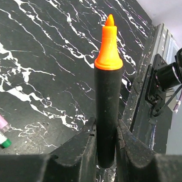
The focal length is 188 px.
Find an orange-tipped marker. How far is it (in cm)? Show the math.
Position in the image: (107, 93)
Opposite edges: (95, 91), (119, 91)
Span in the image = 119 - 95 = 24 px
Actual span: about 1.4 cm
Distance from the camera = focal length * actual span / span in the image = 188 * 1.4 / 24 = 11.0 cm
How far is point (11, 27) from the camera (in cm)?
27.6
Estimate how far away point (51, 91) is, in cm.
28.9
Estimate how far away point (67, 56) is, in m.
0.334
